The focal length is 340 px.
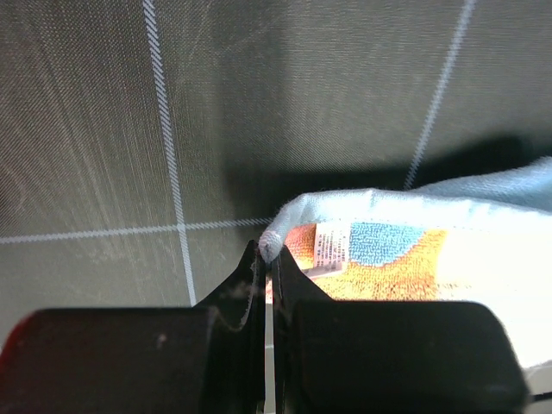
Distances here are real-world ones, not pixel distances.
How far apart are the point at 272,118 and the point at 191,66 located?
33mm

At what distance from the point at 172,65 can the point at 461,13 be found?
0.099m

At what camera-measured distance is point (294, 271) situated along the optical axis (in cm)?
10.7

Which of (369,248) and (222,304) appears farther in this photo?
(369,248)

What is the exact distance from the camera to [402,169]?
0.497ft

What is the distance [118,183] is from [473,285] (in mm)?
169

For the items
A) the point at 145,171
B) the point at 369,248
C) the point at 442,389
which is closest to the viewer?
the point at 442,389

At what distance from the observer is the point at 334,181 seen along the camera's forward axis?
14.9 cm

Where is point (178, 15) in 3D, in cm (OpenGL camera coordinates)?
(-3.0, 5.9, -10.2)

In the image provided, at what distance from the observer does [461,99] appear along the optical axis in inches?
5.32

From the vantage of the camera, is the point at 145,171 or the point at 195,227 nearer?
the point at 145,171

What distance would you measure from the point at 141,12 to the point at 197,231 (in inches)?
3.44

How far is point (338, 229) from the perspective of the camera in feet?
0.487

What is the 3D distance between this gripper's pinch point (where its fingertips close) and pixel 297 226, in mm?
19

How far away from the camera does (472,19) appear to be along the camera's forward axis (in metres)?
0.117

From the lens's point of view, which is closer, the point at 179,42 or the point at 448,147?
the point at 179,42

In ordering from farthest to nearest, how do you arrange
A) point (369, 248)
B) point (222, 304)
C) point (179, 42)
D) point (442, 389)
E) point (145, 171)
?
point (369, 248) → point (145, 171) → point (179, 42) → point (222, 304) → point (442, 389)

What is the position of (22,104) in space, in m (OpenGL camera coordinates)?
(-0.083, 0.034, -0.109)

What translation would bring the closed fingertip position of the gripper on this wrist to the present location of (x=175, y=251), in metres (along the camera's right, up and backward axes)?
(-0.044, -0.002, -0.009)

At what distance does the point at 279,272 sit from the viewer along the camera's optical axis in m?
0.105

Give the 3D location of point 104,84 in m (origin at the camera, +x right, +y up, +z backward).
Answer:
(-0.056, 0.040, -0.110)

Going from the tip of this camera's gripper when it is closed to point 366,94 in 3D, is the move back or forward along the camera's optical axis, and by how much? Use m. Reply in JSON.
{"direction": "back", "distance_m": 0.022}

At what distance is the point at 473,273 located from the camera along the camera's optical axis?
0.529 feet

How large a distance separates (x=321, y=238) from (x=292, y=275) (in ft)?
0.159

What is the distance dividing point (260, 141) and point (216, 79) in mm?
28

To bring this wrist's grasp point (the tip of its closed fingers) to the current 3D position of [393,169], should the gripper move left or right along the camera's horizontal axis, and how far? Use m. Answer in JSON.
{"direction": "right", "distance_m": 0.056}

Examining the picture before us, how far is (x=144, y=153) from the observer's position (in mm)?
126
